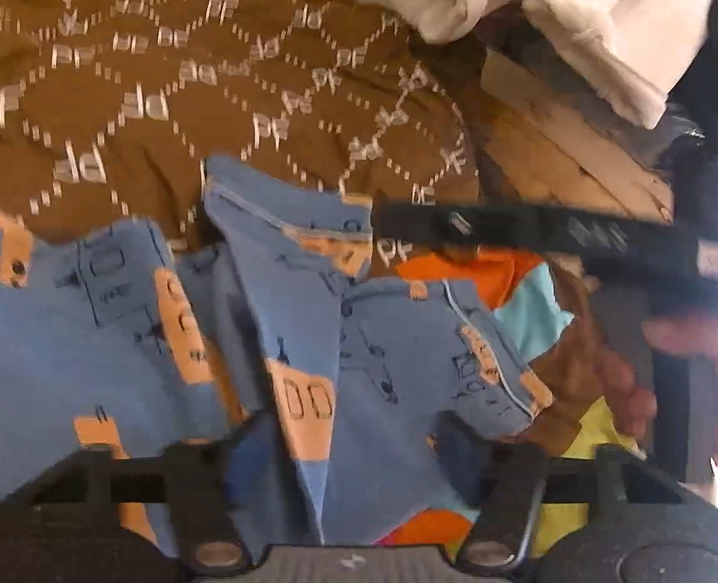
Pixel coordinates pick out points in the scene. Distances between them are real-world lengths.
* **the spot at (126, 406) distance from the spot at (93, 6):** 38 centimetres
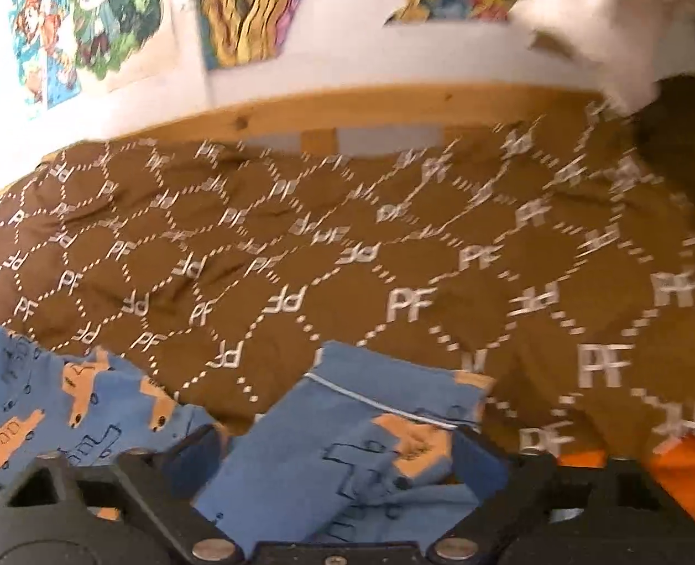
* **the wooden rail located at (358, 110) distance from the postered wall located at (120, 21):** 50 centimetres
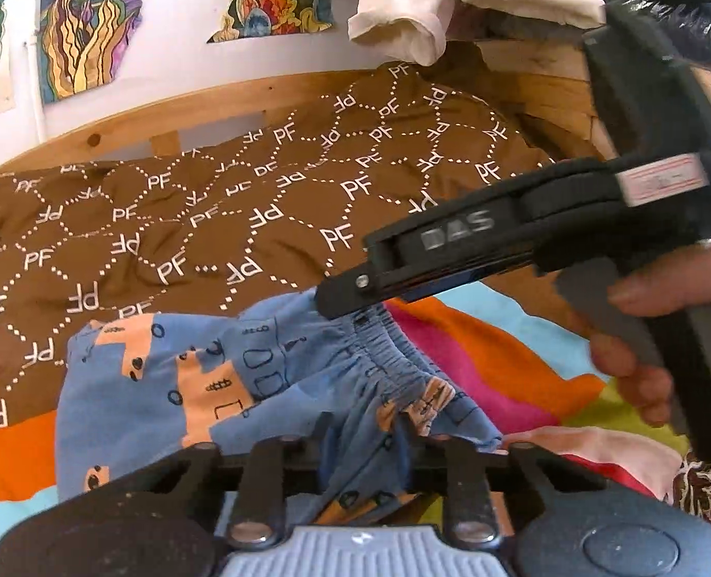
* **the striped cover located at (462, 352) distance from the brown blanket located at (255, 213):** 23 centimetres
